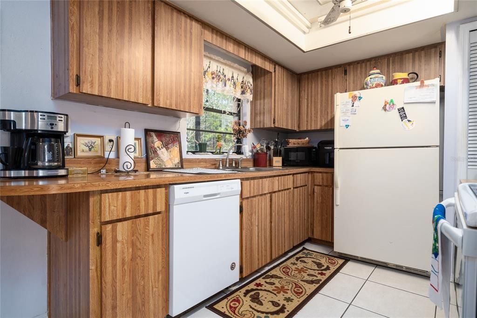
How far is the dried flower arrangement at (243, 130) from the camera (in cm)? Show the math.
Edges: (231, 129), (252, 129)
Actual span ≈ 24.7 cm
Span in the image = 252 - 231 = 21 px
Focal length ≈ 250 px
Depth = focal length · actual span / span in the image = 250 · 24.7 / 21 = 294.0 cm
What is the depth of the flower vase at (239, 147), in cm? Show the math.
Edges: (238, 137), (239, 154)
Actual span ≈ 21.6 cm
Span in the image = √((239 - 238)² + (154 - 137)²) = 17 px
Depth = focal length · actual span / span in the image = 250 · 21.6 / 17 = 317.6 cm
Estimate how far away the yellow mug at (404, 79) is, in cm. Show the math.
Edges: (391, 79), (418, 75)
Actual span ≈ 28.9 cm
Span in the image = √((418 - 391)² + (79 - 75)²) = 27 px
Depth = focal length · actual span / span in the image = 250 · 28.9 / 27 = 267.6 cm
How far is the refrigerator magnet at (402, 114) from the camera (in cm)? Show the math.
Edges: (400, 107), (404, 120)
Actual span ≈ 12.8 cm
Span in the image = √((404 - 400)² + (120 - 107)²) = 14 px
Depth = focal length · actual span / span in the image = 250 · 12.8 / 14 = 228.6 cm
